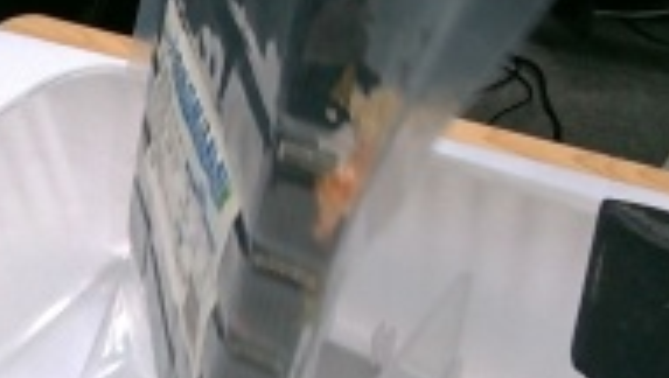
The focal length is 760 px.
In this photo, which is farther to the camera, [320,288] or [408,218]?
[408,218]

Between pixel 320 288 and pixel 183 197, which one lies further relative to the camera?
pixel 183 197

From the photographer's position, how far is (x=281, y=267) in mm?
142

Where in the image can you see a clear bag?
(327, 117)

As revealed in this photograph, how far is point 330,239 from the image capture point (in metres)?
0.136

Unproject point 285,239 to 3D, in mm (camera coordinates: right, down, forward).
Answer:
(-9, 9, 138)

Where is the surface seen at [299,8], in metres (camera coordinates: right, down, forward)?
(-0.006, -0.028, 0.119)

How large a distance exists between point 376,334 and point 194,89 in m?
0.138

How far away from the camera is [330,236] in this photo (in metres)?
0.136

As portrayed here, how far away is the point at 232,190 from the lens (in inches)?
5.94

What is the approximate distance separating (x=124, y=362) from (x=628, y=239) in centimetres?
23.1

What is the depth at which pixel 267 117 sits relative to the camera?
13.2 centimetres

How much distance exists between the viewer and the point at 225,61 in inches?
6.12

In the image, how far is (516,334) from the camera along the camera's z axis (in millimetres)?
254

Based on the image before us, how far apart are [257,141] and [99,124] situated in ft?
0.587

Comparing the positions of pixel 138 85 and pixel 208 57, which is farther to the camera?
pixel 138 85

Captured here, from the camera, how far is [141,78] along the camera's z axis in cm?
29.0

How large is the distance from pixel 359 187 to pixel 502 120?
1.492 meters
